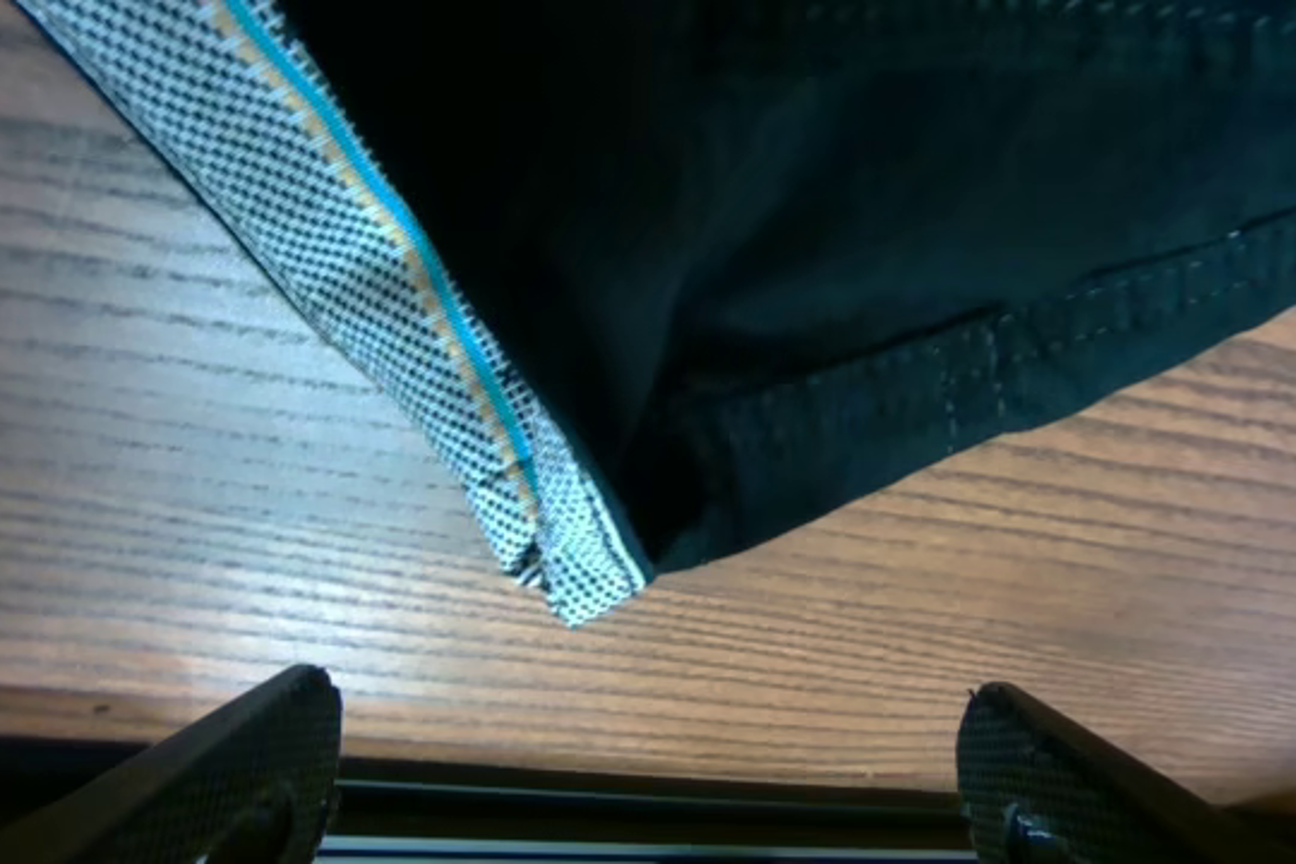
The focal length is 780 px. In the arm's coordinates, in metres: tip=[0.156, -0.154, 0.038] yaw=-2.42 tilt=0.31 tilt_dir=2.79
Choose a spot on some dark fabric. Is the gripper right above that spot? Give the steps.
Dark fabric: pixel (831, 229)
Spot straight below the gripper: (609, 457)
Gap right in the picture ≈ 0.035 m
Gap up in the picture ≈ 0.034 m
Picture right, in the arm's axes = (cos(yaw), sin(yaw)) = (cos(-2.42), sin(-2.42)) = (-0.751, -0.661)
Picture up, in the arm's axes = (-sin(yaw), cos(yaw)) = (0.661, -0.751)
Move = gap right × picture right + gap up × picture up = 0.035 × (-0.751, -0.661) + 0.034 × (0.661, -0.751) = (-0.004, -0.049) m
Target = tip + move = (0.156, -0.154) + (-0.004, -0.049) = (0.152, -0.203) m
Length of the move = √((-0.004)² + (-0.049)²) = 0.049 m
Lined up (within 0.02 m)? 0.049 ≥ 0.02, so no
